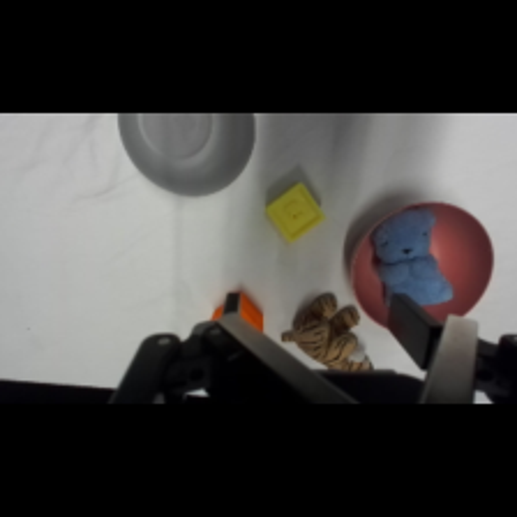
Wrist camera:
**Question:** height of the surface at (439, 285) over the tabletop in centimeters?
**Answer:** Its height is 5.9 centimetres.

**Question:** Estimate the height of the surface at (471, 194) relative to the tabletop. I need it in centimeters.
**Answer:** It's 0.0 centimetres up.

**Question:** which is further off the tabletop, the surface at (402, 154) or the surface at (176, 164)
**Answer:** It's the surface at (176, 164).

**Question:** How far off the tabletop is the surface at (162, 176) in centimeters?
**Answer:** It's 3.9 centimetres up.

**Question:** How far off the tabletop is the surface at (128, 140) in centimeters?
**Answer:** Its height is 4.5 centimetres.

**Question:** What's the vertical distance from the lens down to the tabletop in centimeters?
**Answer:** It's 40.6 centimetres up.

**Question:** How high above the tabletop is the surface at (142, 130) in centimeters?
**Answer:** Its height is 6.1 centimetres.

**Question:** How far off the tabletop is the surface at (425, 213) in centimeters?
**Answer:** Its height is 4.4 centimetres.

